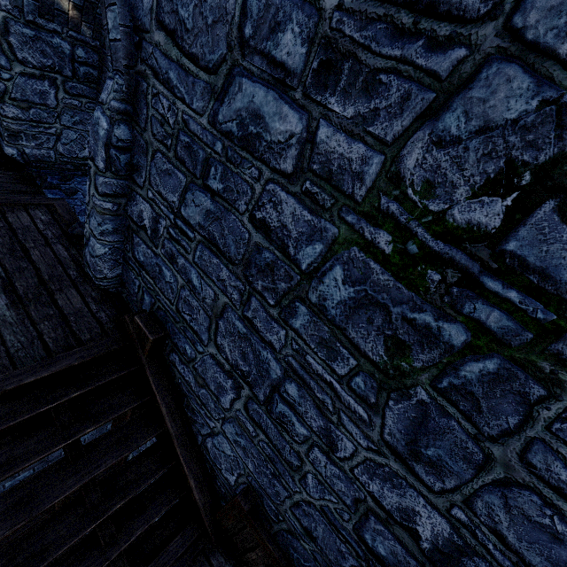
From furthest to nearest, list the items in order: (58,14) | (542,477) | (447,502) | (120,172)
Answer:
(58,14)
(120,172)
(447,502)
(542,477)

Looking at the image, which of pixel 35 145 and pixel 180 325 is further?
pixel 35 145

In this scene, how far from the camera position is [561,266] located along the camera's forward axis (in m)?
1.17

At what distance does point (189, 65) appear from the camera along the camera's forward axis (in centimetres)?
216

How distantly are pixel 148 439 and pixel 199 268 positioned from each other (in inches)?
84.8

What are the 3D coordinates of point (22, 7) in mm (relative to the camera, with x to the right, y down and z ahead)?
(-3530, -3734, 3836)

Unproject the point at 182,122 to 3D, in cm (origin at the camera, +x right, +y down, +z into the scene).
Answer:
(-84, -133, 235)

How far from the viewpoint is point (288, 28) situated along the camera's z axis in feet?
5.35

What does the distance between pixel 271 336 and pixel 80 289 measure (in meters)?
2.96

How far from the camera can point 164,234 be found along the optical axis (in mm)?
2900

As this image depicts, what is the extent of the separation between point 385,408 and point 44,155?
22.1ft

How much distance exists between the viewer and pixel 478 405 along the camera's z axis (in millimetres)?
1476

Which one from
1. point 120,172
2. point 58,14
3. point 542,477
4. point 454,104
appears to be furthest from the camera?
point 58,14

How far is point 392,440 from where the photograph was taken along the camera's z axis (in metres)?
1.84

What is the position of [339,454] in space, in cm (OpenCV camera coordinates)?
(42, 129, 214)

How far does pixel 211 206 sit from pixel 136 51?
61.6 inches

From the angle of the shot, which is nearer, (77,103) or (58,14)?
(58,14)

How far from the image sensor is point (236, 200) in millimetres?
2186

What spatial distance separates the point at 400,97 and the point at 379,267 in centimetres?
85

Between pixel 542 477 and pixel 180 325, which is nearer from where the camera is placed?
pixel 542 477

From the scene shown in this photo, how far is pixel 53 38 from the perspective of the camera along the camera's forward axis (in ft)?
13.9

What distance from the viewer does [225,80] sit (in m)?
1.98

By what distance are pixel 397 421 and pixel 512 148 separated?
5.14ft
